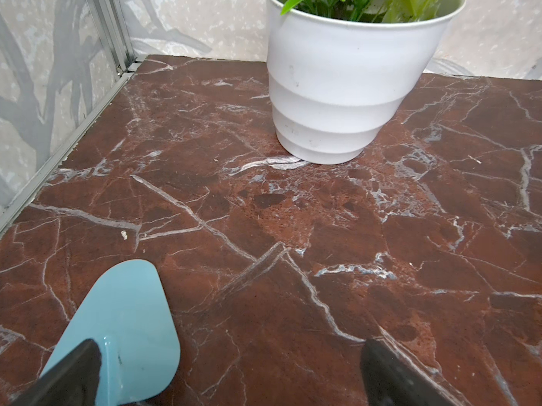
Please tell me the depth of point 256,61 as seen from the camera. 374 millimeters
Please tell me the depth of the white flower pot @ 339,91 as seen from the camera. 184 millimeters
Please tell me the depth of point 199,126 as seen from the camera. 276 millimeters
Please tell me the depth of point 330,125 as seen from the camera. 209 millimeters
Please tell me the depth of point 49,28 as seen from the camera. 277 millimeters
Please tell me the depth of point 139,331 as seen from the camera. 133 millimeters
